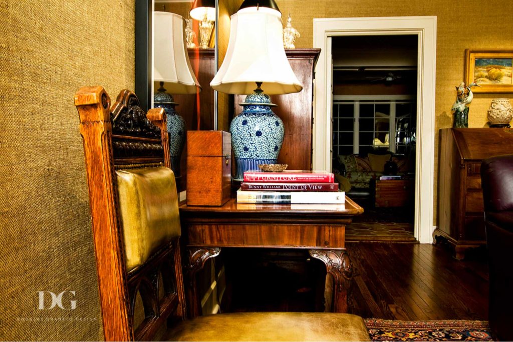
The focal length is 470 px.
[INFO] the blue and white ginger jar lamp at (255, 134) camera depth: 160 centimetres
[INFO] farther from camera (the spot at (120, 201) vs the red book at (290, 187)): The red book at (290, 187)
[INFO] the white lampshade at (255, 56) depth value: 145 centimetres
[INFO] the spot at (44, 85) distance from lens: 84 centimetres
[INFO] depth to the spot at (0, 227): 75 centimetres
